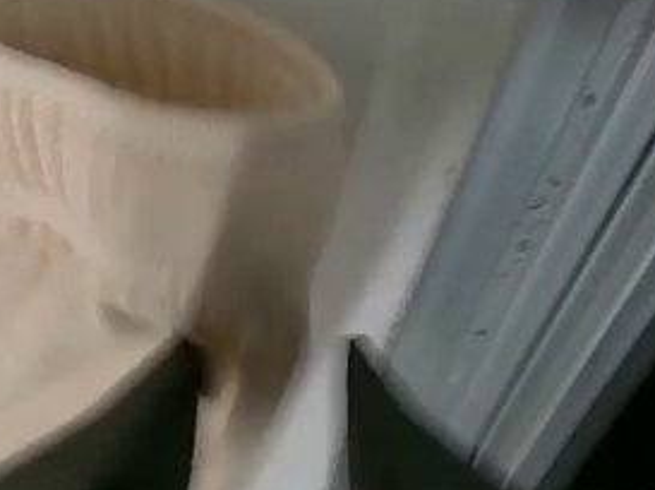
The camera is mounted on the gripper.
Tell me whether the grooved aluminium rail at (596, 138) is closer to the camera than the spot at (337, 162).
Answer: no
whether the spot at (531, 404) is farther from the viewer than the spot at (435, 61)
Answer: yes
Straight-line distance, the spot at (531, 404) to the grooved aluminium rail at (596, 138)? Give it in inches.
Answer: 3.2
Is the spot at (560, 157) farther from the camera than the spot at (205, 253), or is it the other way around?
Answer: spot at (560, 157)
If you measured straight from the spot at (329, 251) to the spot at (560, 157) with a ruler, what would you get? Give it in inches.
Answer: 2.0
